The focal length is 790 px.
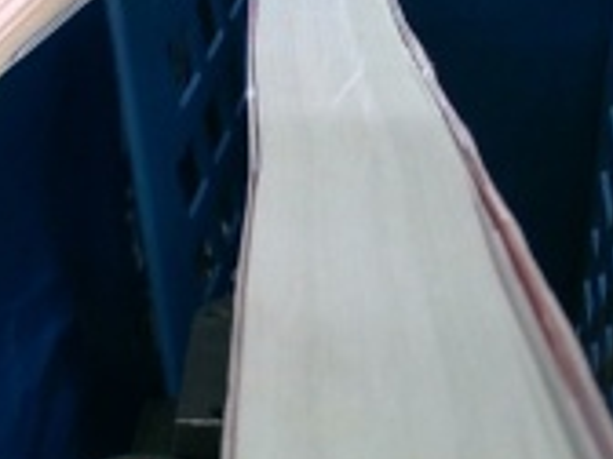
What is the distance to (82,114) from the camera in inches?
5.72

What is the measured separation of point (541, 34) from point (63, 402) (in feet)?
0.469

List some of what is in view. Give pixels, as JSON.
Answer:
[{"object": "book", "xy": [403, 417]}]

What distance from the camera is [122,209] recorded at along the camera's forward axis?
0.570ft

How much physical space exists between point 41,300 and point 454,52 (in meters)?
0.124

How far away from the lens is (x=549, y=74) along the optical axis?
209 mm

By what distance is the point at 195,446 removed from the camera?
0.078 metres

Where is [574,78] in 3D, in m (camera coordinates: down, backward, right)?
(-0.038, -0.208, 0.067)

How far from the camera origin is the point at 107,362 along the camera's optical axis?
0.172 metres

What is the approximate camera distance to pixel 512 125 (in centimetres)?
22.0

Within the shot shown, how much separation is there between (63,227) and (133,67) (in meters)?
0.040

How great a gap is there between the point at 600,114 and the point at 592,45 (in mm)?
17

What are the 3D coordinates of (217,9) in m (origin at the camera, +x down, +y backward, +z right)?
(-0.043, -0.160, -0.018)

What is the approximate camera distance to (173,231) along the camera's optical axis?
0.134 metres

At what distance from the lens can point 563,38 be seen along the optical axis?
20.3 cm
